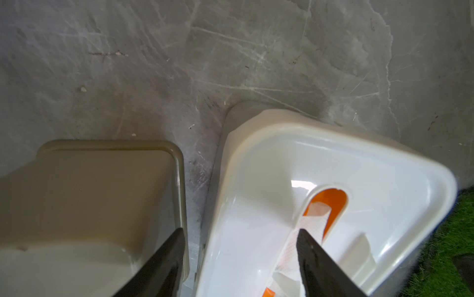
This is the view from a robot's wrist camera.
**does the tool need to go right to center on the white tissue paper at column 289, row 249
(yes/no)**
yes

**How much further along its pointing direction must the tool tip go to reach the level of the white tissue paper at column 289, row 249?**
approximately 11 mm

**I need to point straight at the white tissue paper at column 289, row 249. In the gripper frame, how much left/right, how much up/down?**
right 36 mm / down 27 mm

